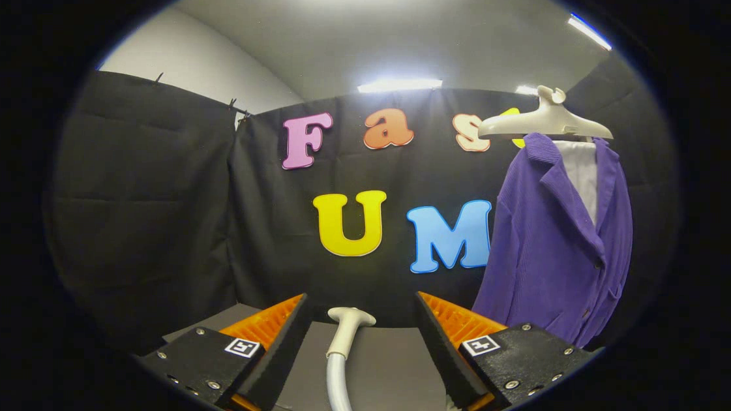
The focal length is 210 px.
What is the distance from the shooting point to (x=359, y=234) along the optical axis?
873 millimetres

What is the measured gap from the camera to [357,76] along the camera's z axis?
222.4 centimetres

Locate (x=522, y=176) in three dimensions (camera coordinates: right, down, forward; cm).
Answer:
(25.6, -5.4, 27.7)

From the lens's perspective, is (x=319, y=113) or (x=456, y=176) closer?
(x=456, y=176)

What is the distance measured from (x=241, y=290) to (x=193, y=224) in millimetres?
425

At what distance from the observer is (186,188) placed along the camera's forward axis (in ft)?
2.281

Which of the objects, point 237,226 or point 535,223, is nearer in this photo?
point 535,223

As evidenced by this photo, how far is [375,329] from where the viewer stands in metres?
0.404

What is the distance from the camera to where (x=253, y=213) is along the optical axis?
888mm

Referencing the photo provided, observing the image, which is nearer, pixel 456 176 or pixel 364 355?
pixel 364 355

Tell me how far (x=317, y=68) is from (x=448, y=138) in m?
2.025

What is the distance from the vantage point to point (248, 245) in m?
0.884

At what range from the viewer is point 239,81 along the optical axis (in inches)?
50.06

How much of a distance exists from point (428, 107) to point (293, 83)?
2.101 meters

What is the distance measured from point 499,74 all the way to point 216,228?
3.473 meters

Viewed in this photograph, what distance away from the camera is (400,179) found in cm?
88.5

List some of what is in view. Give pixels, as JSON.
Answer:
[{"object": "purple jacket", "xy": [557, 243]}, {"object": "grey table", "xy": [394, 367]}, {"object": "white panel", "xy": [583, 173]}, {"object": "pale hanger", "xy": [548, 121]}]

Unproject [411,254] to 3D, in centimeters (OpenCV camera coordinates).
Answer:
(18.8, 22.5, 83.1)
